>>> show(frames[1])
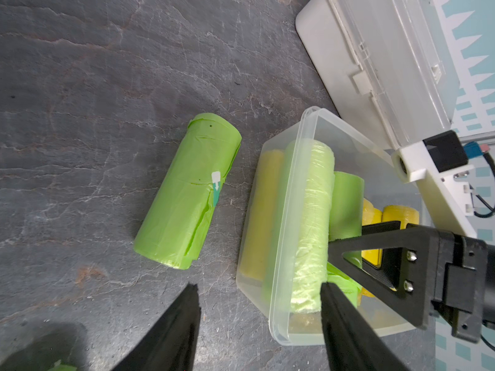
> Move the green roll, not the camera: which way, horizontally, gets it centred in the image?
Right
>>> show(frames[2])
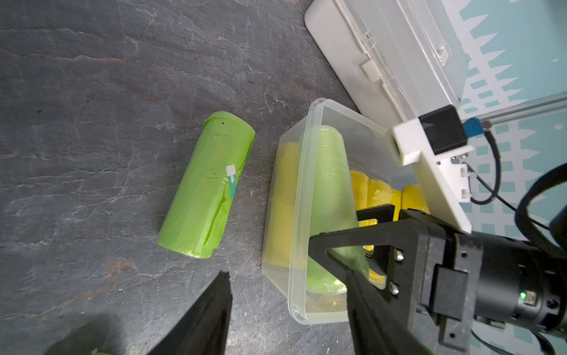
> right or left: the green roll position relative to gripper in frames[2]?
Left
